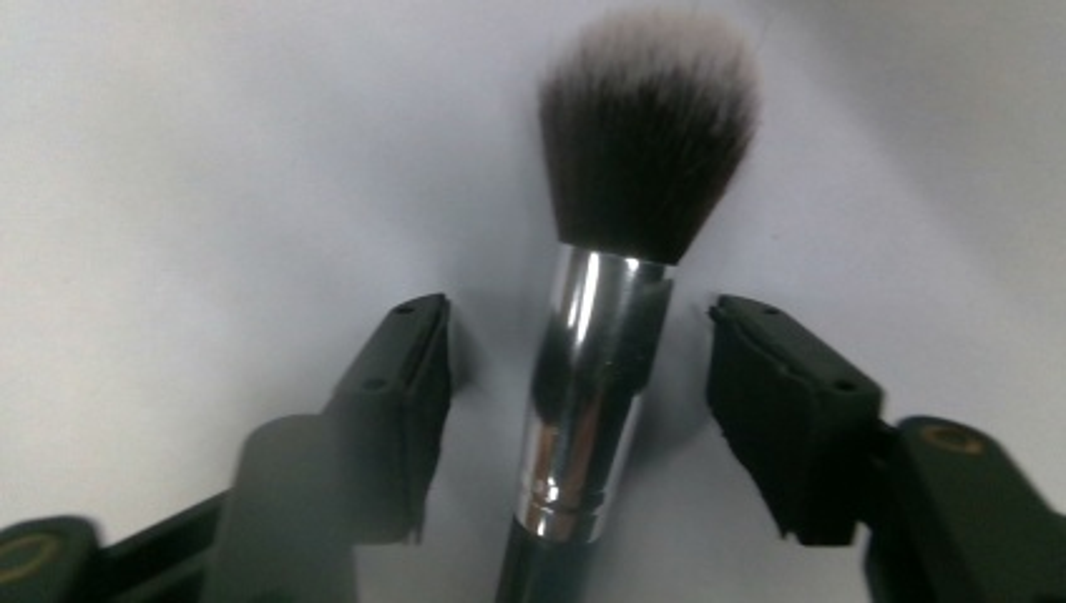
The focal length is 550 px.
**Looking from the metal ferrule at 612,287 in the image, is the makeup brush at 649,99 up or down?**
up

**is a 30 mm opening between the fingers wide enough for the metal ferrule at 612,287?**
yes

